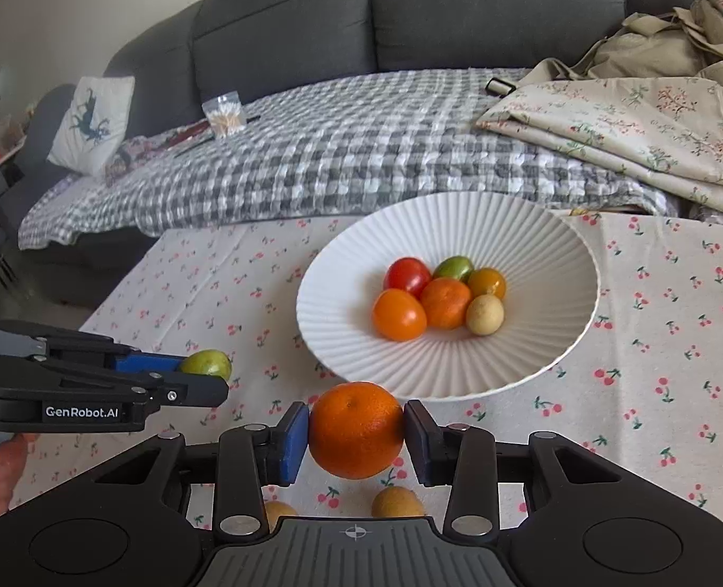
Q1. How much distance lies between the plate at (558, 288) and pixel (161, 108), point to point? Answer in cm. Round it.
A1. 130

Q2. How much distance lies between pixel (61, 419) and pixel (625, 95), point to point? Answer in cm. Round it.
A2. 62

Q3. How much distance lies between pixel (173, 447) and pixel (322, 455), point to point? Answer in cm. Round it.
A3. 6

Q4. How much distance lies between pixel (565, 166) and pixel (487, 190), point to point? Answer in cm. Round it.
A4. 9

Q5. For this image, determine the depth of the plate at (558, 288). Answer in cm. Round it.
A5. 25

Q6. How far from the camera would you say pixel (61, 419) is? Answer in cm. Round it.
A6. 12

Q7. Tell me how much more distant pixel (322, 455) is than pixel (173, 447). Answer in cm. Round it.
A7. 4

